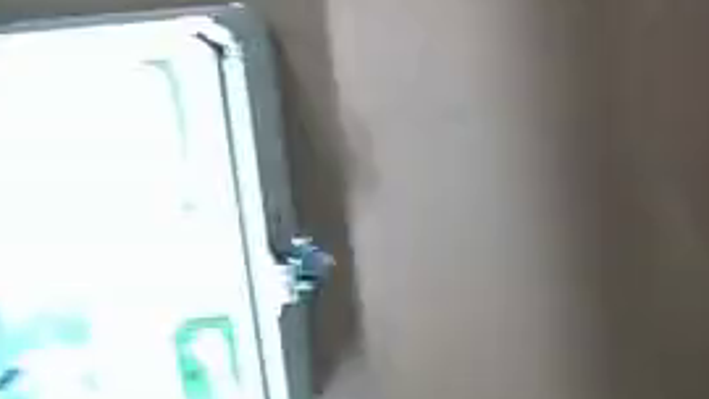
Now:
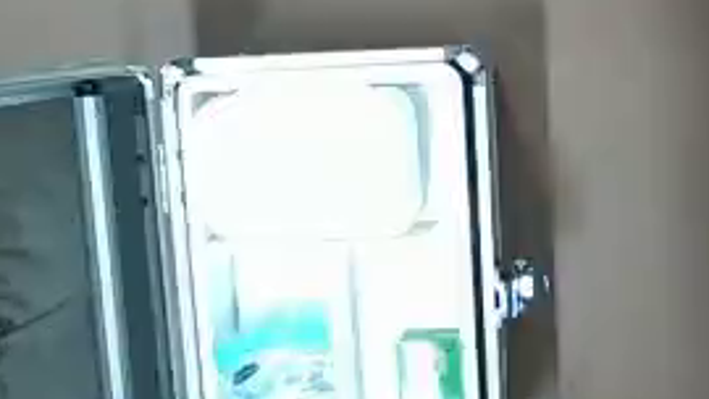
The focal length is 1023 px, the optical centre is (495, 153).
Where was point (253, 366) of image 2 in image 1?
[17, 370]
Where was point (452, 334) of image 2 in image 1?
[229, 322]
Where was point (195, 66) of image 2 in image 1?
out of view
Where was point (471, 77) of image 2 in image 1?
[223, 50]
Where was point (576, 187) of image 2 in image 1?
[368, 148]
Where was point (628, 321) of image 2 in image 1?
[433, 282]
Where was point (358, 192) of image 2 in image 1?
[111, 179]
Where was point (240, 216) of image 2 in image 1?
out of view
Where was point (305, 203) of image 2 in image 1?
[53, 194]
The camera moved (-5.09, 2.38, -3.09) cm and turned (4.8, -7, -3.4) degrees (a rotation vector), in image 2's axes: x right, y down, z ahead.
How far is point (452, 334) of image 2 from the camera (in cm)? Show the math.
Match in image 1: (229, 322)
Lens distortion: small
Corrected for the turn = (229, 322) rotated by (-4.8, 7, 3.4) degrees = (344, 394)
Shift in x = 344 - 452 = -108 px
Pixels from centre = 344 - 495 = -151 px
Depth = (focal length * move right - pixels from centre * move ahead) / shift = (1023 * (-5.09) - (-151) * (-3.09)) / (-108) = (-5207.07 - 466.59) / (-108) = -5673.66 / (-108) = 52.5 cm
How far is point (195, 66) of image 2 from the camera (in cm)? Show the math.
Match in image 1: out of view, so can't triangulate
Depth by eye ~ 50.8 cm
